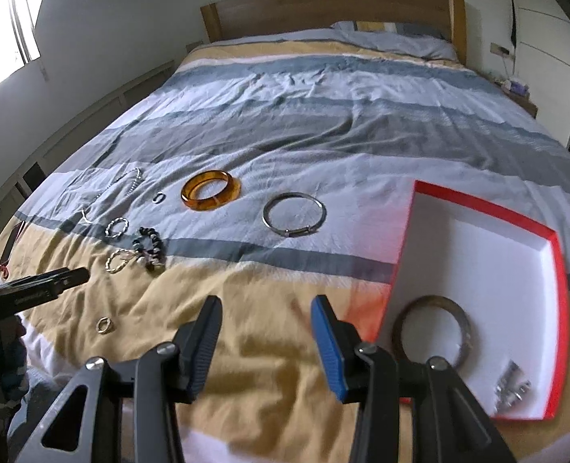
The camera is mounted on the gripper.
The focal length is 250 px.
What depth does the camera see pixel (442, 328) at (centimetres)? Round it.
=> The depth is 17 centimetres.
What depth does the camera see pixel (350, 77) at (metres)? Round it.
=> Pixel (350, 77) sits about 0.66 metres away.
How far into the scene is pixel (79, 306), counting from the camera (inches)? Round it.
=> Roughly 9 inches from the viewpoint.
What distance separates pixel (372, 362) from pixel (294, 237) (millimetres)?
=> They're about 196 millimetres apart.
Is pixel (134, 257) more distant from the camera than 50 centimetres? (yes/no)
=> No
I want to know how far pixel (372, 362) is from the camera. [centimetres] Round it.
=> The depth is 7 centimetres.
